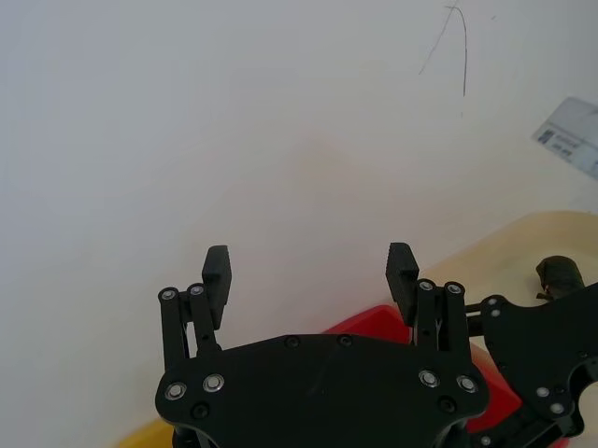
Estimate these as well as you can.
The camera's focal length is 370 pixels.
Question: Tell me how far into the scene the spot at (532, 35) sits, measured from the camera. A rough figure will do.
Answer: About 54 cm

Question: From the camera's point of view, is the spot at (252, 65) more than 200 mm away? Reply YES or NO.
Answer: YES

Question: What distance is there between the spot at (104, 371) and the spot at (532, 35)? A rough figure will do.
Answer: About 70 cm

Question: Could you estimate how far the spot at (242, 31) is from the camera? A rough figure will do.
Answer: About 35 cm

